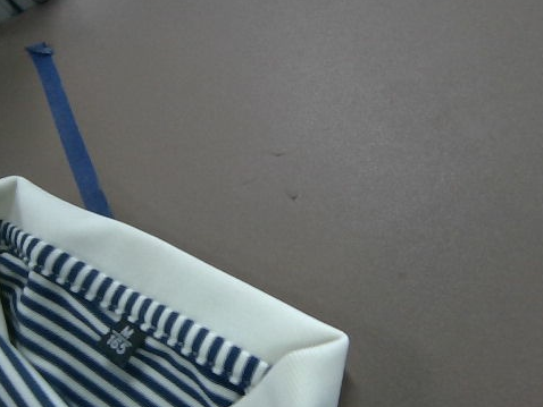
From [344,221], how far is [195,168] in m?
0.069

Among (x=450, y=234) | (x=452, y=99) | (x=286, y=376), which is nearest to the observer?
(x=286, y=376)

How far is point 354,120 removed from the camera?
0.217 metres

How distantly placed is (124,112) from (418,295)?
0.156m

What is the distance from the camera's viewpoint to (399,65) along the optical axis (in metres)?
0.224

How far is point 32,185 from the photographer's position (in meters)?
0.220

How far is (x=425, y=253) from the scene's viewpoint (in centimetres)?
18.7

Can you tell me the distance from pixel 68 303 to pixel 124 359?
33 millimetres

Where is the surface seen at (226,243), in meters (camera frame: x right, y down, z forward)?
(-0.018, 0.015, 0.205)

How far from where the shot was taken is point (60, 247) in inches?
8.13

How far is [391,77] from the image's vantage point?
223 mm

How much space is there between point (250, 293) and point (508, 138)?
0.367 feet

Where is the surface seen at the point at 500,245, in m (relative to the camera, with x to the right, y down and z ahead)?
(0.078, 0.014, 0.182)

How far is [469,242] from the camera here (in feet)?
0.607

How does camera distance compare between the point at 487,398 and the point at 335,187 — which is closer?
the point at 487,398

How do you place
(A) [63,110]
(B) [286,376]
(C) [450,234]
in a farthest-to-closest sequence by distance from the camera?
(A) [63,110] → (C) [450,234] → (B) [286,376]

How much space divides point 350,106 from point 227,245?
0.256 ft

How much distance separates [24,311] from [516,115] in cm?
20.2

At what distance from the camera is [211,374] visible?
0.590ft

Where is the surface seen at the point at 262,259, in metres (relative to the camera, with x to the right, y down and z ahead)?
(-0.003, 0.021, 0.199)

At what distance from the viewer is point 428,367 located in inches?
6.71

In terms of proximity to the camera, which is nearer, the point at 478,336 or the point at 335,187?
the point at 478,336

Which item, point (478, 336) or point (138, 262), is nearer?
point (478, 336)
